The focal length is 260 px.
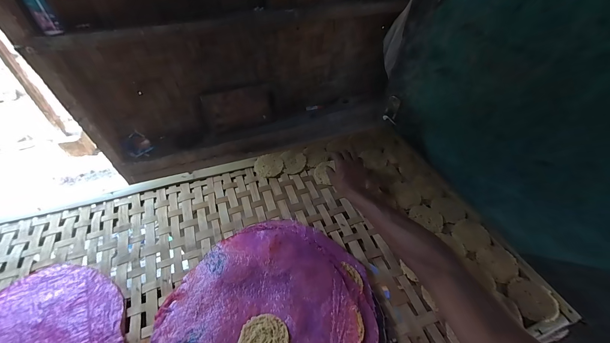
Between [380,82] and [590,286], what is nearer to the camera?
[590,286]

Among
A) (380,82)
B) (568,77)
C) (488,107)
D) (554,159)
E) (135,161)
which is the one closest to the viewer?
(568,77)

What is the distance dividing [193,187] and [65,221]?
0.29 meters

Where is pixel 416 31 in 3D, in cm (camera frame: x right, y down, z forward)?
(27.9, -35.0, 64.0)

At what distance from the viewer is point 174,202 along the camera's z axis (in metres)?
0.65

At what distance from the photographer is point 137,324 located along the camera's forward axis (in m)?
0.47

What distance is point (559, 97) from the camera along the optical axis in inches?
19.50

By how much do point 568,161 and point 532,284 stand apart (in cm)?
25.8

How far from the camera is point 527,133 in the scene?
55.8 centimetres

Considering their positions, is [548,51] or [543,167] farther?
[543,167]

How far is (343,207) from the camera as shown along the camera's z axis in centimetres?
64.9

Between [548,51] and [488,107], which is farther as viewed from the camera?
[488,107]

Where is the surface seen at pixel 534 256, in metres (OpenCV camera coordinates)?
(0.571, 0.211, 0.639)

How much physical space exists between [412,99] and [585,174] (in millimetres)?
401

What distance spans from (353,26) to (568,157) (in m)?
0.73

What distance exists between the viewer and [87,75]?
2.369 feet

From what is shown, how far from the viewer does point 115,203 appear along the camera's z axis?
2.124 feet

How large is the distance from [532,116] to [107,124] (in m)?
1.14

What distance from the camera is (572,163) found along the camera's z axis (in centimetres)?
51.7

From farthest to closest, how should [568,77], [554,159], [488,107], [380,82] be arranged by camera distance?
[380,82] → [488,107] → [554,159] → [568,77]

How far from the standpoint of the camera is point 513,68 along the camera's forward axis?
529mm

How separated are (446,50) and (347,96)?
1.737ft

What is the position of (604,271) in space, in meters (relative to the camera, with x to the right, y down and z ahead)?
(0.626, 0.209, 0.537)
